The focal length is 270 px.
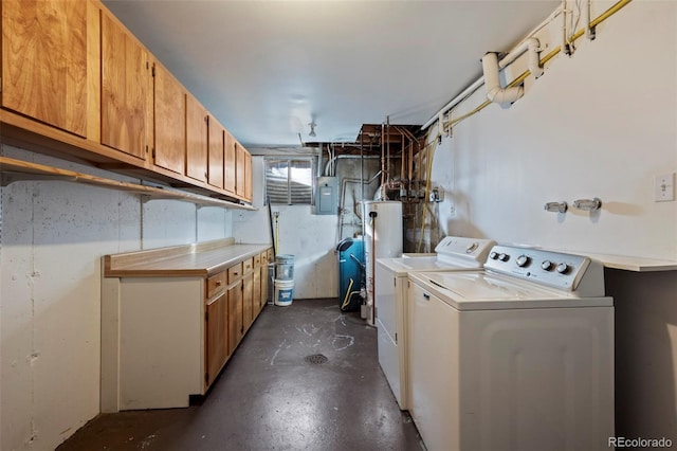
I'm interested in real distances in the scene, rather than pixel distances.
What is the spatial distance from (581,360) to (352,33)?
2.07 meters

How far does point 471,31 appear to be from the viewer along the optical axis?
1709 mm

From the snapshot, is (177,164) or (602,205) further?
(177,164)

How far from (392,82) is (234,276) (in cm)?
221

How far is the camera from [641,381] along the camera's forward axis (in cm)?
119

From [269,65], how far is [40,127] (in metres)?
1.48

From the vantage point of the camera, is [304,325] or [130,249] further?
[304,325]

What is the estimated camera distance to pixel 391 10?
153 centimetres

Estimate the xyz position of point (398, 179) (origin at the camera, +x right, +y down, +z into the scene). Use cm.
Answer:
(77, -59, 352)

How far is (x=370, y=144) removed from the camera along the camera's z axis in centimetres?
407

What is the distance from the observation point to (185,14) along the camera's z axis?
1561 mm

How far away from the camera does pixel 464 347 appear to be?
1097 millimetres

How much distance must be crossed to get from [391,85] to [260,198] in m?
2.76

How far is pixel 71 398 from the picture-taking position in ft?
5.02

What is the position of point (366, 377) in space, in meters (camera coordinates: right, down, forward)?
(0.22, 1.20, 2.16)

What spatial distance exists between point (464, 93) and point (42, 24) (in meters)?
2.59

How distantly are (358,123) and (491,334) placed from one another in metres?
2.79

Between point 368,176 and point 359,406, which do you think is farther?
point 368,176

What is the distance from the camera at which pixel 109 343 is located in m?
1.73

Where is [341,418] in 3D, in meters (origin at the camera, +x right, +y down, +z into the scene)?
(0.02, 1.21, 1.71)

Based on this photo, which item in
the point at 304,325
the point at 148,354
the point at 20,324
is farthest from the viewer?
the point at 304,325

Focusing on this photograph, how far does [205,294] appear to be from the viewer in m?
1.86

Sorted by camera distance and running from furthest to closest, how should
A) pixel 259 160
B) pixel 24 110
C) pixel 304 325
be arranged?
pixel 259 160 → pixel 304 325 → pixel 24 110
